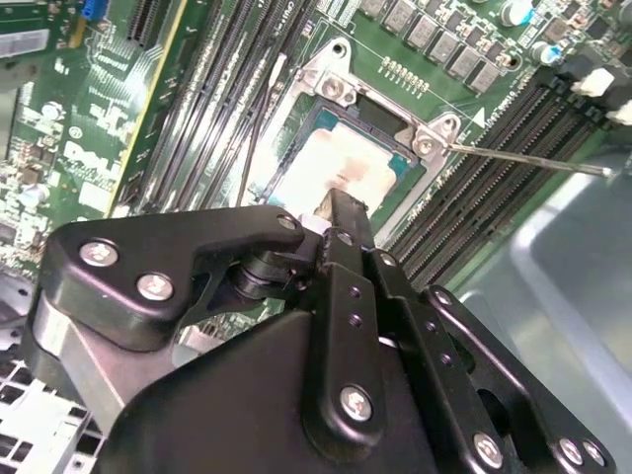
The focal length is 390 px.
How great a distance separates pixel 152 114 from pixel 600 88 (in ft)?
0.55

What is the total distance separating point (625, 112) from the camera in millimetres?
150

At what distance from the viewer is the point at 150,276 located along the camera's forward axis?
2.76 inches

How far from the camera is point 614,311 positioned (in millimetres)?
140

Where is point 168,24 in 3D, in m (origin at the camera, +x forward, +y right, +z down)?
(0.151, -0.057, -0.082)

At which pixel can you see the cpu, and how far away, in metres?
(331, 168), 0.173 metres

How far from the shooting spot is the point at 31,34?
0.395ft

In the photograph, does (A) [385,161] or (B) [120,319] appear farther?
(A) [385,161]

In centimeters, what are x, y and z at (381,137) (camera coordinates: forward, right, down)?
(16.9, 2.9, -4.2)

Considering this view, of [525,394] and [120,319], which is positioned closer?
[120,319]

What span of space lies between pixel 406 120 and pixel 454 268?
0.283 feet

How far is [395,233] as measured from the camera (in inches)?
7.74

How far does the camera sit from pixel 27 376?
0.800ft

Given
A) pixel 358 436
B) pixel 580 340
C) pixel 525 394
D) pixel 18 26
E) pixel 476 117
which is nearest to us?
pixel 358 436

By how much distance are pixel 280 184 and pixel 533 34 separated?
0.388 ft

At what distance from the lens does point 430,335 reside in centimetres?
9.1

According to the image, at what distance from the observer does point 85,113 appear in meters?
0.17
